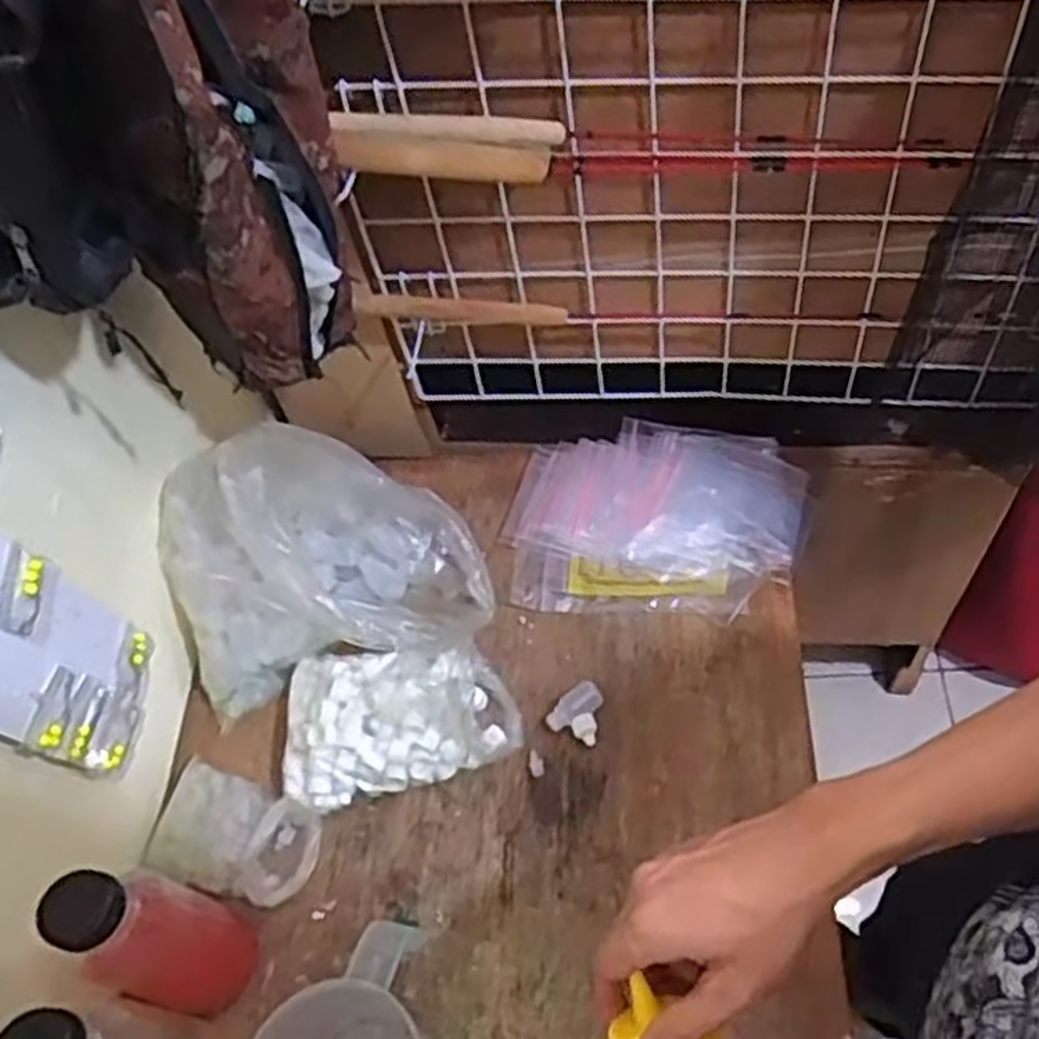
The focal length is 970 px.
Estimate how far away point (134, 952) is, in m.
0.56
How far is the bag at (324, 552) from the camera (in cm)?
74.6
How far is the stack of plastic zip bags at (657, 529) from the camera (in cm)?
85.7
